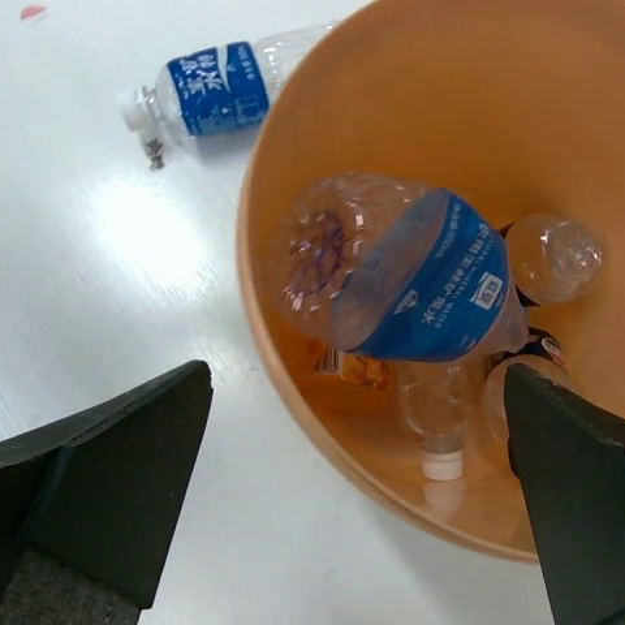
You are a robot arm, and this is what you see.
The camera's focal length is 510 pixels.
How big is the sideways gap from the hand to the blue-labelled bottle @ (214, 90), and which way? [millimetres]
122 left
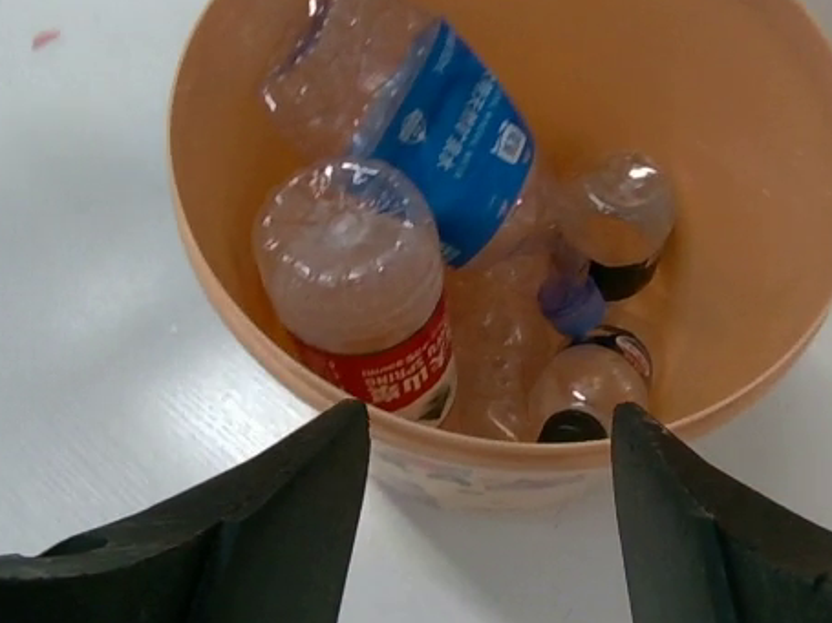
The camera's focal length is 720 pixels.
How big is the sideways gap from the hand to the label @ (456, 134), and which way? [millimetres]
20 left
